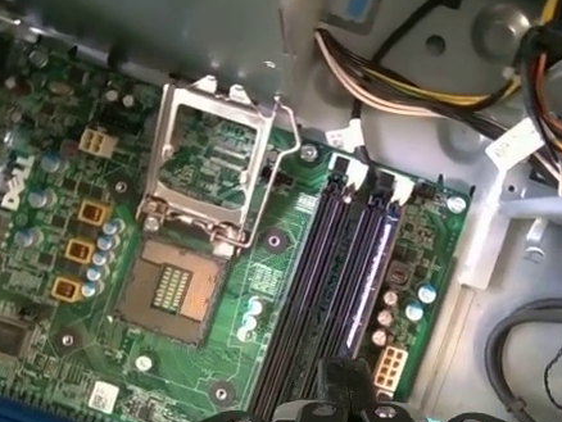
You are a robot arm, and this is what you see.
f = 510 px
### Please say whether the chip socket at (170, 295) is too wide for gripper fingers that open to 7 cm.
nope

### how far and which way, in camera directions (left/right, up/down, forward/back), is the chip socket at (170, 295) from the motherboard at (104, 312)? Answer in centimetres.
right: 3.1 cm, up: 0.8 cm and back: 0.0 cm

